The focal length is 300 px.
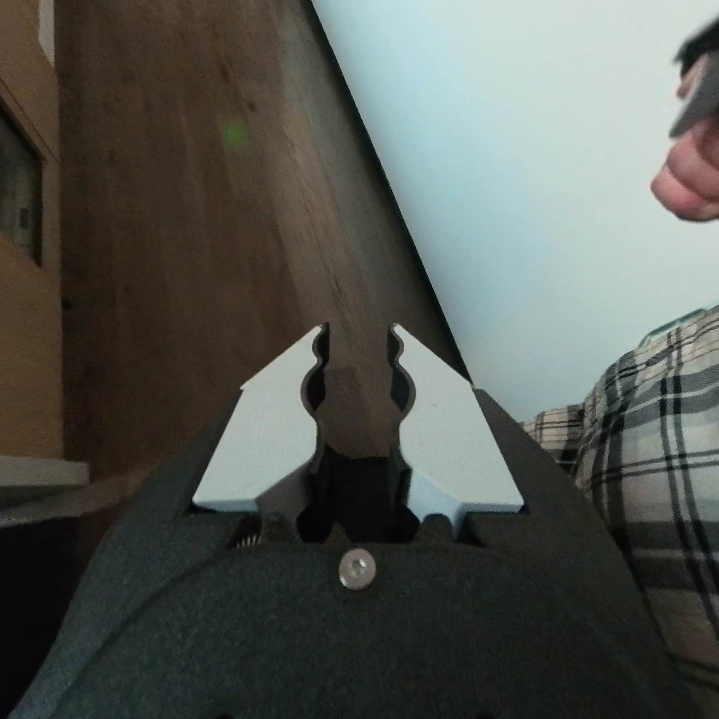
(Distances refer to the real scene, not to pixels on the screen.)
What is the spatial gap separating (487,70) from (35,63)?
1.647 meters

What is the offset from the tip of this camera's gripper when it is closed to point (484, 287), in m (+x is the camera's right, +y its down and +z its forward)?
(0.483, -0.262, 1.011)

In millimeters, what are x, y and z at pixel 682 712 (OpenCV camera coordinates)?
(42, 46, 39)

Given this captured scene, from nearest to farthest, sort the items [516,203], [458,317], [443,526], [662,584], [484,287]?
[443,526]
[662,584]
[516,203]
[484,287]
[458,317]

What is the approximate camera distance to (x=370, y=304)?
140.1 cm

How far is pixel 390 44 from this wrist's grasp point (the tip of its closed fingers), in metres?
1.913

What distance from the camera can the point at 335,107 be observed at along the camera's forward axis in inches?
73.81

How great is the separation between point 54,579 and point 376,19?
2.436 meters

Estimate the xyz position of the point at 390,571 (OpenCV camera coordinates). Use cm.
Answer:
(0.5, 3.4, 4.9)

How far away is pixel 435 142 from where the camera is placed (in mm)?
1253

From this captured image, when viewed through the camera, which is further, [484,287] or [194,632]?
[484,287]

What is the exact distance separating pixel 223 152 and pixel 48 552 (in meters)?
1.686

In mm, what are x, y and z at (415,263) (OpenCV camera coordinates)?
(292, -500, 1565)

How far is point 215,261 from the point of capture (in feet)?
4.191

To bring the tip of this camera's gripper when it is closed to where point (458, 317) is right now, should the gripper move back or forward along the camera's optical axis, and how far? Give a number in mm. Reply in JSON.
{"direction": "forward", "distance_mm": 1198}

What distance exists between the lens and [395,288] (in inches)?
57.97

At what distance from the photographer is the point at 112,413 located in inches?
38.69

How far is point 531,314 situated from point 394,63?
53.63 inches

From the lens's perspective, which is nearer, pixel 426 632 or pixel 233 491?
pixel 426 632

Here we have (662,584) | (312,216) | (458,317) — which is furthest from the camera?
(312,216)

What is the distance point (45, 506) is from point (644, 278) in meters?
1.671

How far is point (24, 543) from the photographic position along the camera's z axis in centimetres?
63.9

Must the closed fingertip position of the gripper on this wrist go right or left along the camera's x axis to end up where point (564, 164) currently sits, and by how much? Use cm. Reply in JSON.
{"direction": "right", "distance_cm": 54.9}

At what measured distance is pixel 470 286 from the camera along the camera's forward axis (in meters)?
1.234

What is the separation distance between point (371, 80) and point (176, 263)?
1419 millimetres

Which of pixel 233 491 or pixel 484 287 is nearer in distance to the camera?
pixel 233 491

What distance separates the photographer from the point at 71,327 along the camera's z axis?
1.043m
